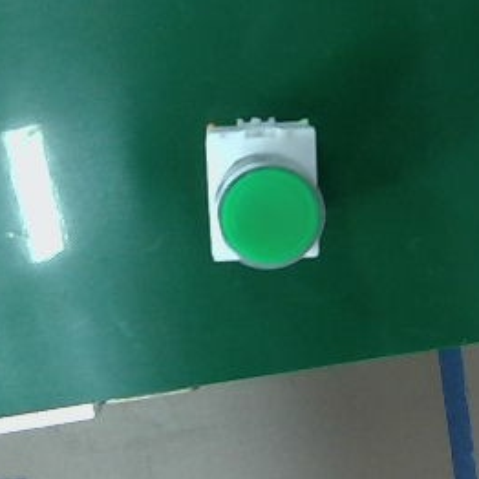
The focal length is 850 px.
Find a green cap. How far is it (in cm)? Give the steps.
Position in the image: (269, 209)
Edges: (220, 217), (322, 217)
Size in the image = 322 - 220 = 102 px
Actual size ~ 2.6 cm
Depth = focal length * actual size / size in the image = 850 * 2.6 / 102 = 21.7 cm
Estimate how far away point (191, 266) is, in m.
0.27
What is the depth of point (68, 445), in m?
0.36
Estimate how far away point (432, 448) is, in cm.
36.2
